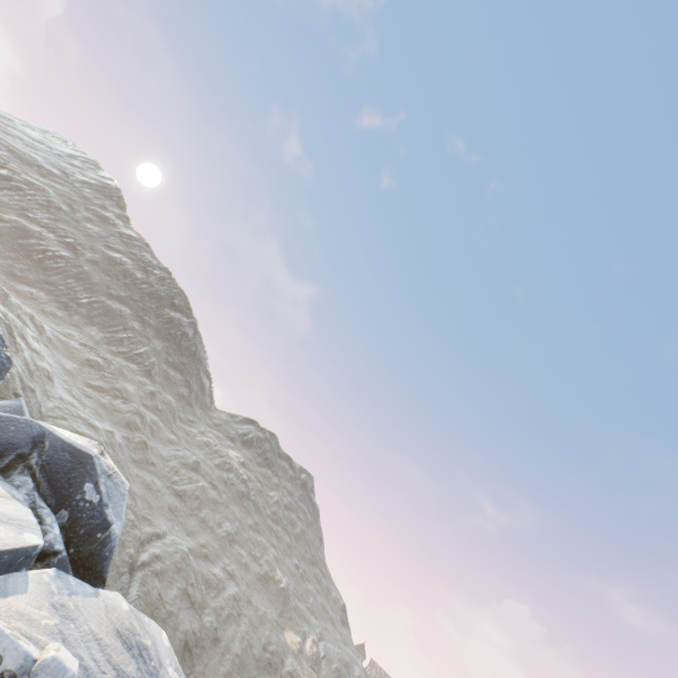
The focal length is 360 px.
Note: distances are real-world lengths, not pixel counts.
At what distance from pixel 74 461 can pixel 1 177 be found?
7866cm

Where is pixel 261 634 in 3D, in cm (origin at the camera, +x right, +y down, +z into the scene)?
(-895, 3402, 4173)

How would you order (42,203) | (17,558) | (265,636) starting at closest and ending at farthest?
(17,558) < (265,636) < (42,203)

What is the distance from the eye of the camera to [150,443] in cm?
5253

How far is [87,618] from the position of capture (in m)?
10.5

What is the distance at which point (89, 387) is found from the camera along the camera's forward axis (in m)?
48.9

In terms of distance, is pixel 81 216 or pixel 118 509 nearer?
pixel 118 509

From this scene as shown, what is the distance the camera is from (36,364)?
122ft

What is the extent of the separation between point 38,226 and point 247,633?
74.7 meters

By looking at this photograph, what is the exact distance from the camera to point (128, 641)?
11.4 m

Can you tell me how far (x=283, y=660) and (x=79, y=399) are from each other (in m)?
38.7

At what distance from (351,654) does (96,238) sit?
3947 inches

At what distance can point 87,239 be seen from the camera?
253ft

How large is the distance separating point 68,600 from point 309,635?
58.5 metres

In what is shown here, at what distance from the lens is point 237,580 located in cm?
4591

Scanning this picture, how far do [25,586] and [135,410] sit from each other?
164 feet

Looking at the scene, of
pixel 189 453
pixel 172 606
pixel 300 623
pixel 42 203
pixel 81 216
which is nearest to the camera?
pixel 172 606

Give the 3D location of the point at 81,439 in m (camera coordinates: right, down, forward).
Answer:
(-11.30, 4.43, 15.93)

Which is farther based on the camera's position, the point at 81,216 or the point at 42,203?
the point at 81,216

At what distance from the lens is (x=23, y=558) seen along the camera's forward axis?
977cm

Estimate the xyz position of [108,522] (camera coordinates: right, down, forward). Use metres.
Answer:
(-9.24, 7.33, 14.55)

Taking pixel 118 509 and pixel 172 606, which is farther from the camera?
pixel 172 606

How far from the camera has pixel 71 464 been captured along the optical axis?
1482 centimetres
